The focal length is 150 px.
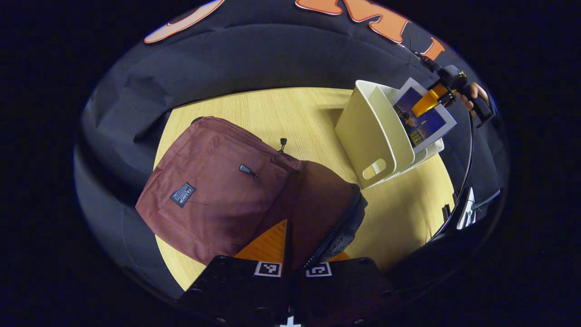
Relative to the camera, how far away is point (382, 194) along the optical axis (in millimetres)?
344

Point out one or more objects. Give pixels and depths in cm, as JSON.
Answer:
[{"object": "pale wooden table", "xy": [281, 113], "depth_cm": 43.1}, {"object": "maroon schoolbag", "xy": [217, 190], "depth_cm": 23.5}, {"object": "cream plastic bookshelf", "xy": [371, 136], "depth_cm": 27.7}]

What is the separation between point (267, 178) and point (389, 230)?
372 mm

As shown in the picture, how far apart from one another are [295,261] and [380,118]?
15.83 inches

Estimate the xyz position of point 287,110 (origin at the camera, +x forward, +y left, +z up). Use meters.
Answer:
(0.438, 0.007, 0.203)

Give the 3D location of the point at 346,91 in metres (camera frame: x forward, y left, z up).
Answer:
(0.515, -0.241, 0.358)

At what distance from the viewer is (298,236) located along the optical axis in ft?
0.350

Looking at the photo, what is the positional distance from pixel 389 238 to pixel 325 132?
0.410 m

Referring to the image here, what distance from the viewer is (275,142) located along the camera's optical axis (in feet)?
1.255

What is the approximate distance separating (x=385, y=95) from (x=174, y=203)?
1.946ft

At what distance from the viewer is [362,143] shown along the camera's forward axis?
317mm

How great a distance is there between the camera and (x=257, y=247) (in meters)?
0.092

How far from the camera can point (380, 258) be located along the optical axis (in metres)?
0.264

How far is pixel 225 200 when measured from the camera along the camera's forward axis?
234 mm

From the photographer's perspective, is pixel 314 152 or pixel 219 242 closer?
pixel 219 242

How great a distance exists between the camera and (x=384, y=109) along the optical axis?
0.292 m

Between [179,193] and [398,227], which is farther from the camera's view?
[398,227]

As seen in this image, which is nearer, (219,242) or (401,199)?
(219,242)
